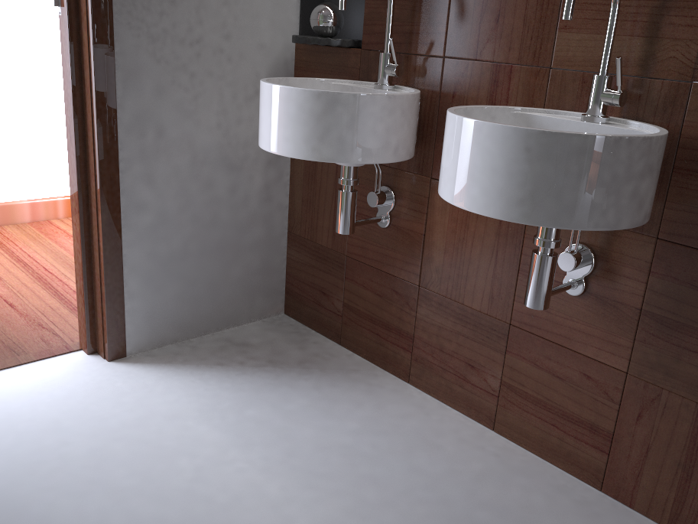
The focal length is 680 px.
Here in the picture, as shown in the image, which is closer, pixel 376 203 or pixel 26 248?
pixel 376 203

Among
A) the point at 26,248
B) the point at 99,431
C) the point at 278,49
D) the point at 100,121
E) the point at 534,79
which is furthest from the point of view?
the point at 26,248

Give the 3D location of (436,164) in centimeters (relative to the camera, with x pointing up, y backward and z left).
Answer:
(26, -183, -24)

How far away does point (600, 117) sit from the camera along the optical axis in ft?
4.58

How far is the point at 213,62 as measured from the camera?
2011 mm

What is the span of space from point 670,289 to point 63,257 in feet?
7.85

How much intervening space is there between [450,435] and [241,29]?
133cm

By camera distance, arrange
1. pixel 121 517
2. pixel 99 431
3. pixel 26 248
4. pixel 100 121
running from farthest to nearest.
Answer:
1. pixel 26 248
2. pixel 100 121
3. pixel 99 431
4. pixel 121 517

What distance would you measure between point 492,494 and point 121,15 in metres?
1.53

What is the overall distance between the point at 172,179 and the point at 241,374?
0.62 meters

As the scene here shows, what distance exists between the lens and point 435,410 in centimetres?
193

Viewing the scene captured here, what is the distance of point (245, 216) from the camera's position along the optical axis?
7.38ft

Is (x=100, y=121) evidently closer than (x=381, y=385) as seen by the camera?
Yes

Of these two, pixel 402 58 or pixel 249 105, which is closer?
pixel 402 58

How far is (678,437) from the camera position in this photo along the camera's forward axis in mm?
1458

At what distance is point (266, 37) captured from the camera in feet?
6.92

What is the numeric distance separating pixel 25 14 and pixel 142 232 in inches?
66.9

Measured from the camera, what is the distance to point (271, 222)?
233cm

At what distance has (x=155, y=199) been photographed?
6.61 feet

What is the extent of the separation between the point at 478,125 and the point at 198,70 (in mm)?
1078

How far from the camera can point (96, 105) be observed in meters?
1.82

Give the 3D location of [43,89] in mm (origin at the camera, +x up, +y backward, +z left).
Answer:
(819, -3209, 1445)

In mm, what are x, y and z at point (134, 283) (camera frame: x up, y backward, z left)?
(-65, -2048, 646)
